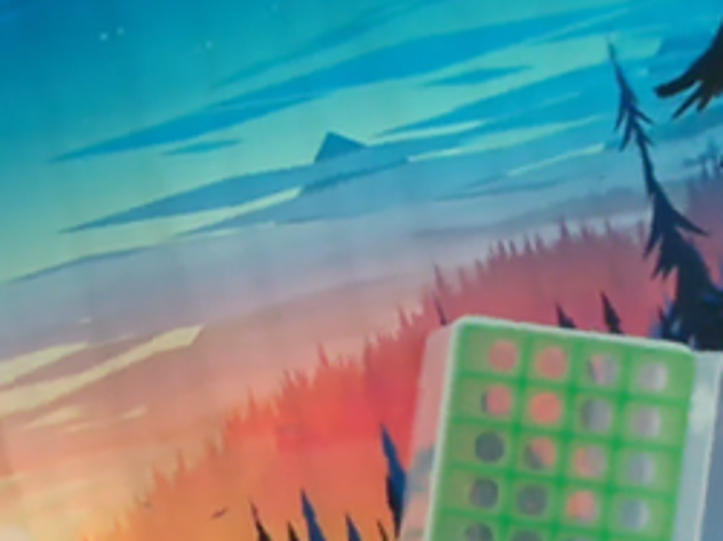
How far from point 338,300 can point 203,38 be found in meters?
0.140

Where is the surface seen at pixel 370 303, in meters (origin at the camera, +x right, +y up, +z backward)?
(0.004, -0.016, -0.616)

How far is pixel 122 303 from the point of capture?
61.0cm

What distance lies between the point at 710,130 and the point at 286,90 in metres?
0.196

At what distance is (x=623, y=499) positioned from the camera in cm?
48.1

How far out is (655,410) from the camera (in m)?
0.484

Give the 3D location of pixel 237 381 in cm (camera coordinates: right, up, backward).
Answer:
(-5.8, -5.2, -61.1)

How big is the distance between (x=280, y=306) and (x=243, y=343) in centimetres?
2.5

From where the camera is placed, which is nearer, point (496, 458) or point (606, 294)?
point (496, 458)

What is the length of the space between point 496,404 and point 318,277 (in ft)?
0.515

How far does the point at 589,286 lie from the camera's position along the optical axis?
0.623m

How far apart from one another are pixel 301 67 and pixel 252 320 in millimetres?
122

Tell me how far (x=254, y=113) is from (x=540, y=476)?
233 mm

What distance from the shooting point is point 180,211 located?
614mm

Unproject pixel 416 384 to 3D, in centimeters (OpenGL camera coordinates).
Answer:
(2.6, -5.3, -61.6)

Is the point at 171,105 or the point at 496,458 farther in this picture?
the point at 171,105

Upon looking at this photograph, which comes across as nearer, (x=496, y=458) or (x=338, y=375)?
(x=496, y=458)

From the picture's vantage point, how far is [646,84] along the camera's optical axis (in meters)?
0.628

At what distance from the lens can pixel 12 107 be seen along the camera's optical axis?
2.005 feet

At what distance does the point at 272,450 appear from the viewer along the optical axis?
2.002 ft

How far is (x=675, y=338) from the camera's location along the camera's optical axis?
0.623 metres
